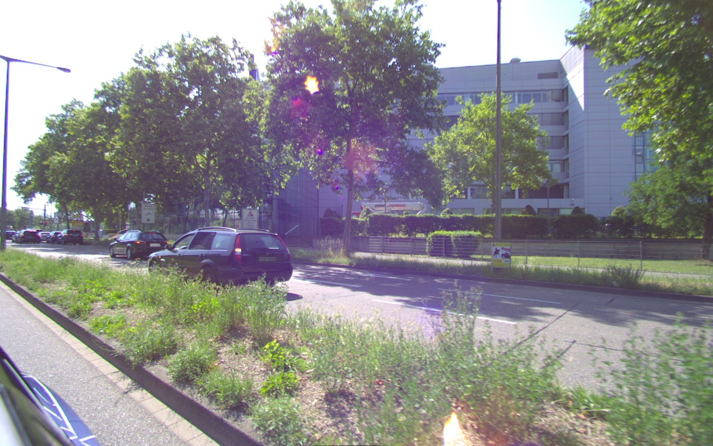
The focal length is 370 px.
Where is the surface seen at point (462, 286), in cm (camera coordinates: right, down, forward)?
(334, 187, 1103)

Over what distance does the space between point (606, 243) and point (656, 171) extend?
6.33 metres

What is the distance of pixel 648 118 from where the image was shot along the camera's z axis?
1238 cm

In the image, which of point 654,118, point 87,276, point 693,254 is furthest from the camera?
point 693,254

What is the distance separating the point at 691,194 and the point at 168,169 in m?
36.5

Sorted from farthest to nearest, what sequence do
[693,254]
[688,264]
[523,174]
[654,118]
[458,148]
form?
[458,148] > [523,174] > [693,254] > [688,264] > [654,118]

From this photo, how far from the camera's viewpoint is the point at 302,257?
7860 mm

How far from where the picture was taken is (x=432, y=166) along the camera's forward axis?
17487mm

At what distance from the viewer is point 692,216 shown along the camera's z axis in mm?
20363

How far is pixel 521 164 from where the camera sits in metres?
34.6

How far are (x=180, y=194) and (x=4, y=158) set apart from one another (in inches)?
917

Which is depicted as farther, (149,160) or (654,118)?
(149,160)

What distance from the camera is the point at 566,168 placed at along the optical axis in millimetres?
58696

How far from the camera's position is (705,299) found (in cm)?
889

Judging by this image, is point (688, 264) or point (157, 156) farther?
point (157, 156)

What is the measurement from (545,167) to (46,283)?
36.4 meters

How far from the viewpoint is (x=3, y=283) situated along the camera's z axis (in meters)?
10.2

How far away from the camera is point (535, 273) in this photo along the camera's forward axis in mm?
11914

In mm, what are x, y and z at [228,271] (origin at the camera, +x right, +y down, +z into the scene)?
(-2550, 1005, 7685)

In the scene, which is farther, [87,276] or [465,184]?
[465,184]

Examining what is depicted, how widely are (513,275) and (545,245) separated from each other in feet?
58.3

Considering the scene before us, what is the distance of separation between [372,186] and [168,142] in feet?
52.6

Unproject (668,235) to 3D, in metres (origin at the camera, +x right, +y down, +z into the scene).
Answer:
(23.90, 0.96, 27.84)
